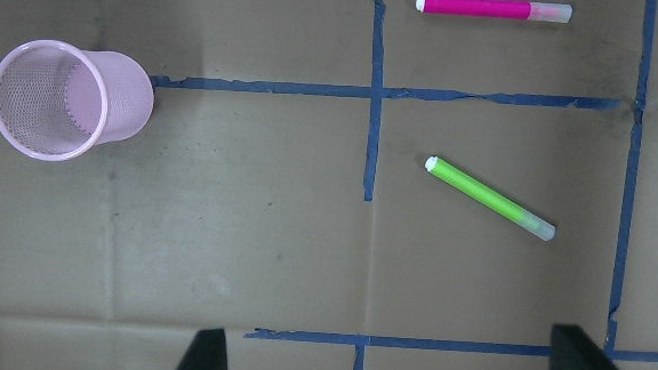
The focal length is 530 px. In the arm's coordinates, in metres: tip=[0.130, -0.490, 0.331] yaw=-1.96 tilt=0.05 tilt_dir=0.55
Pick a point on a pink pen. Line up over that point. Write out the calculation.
Pink pen: pixel (431, 3)
Spot straight below the gripper: (373, 185)
Offset right in the picture ≈ 0.052 m
Offset up in the picture ≈ 0.162 m
Picture right, in the arm's axes = (cos(yaw), sin(yaw)) = (cos(-1.96), sin(-1.96)) = (-0.379, -0.925)
Picture up, in the arm's axes = (-sin(yaw), cos(yaw)) = (0.925, -0.379)
Move = offset right × picture right + offset up × picture up = 0.052 × (-0.379, -0.925) + 0.162 × (0.925, -0.379) = (0.130, -0.109) m
Target = tip + move = (0.130, -0.490) + (0.130, -0.109) = (0.260, -0.599) m
Distance to move = √(0.130² + (-0.109)²) = 0.170 m
Lined up already (within 0.02 m)? 0.170 ≥ 0.02, so no
